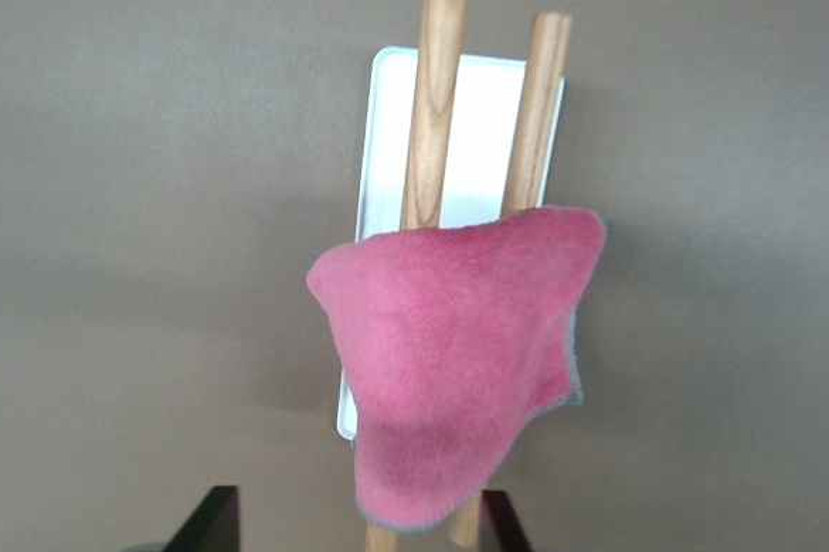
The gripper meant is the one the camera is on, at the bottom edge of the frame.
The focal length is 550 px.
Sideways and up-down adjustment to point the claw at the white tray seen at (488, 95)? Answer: Adjust 6.4 cm to the right and 17.7 cm up.
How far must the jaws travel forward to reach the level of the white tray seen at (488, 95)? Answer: It's 16.1 cm.
